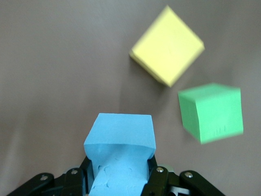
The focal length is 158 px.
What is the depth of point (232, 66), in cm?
25.4
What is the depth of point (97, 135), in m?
0.133
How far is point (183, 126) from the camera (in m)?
0.265
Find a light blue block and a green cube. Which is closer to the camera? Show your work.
Light blue block: at (120, 141), depth ≈ 12.6 cm
Green cube: at (210, 112), depth ≈ 20.3 cm
Depths: 12.6 < 20.3
Closer to the camera: light blue block
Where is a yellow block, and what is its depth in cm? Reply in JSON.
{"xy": [167, 47], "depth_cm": 17.9}
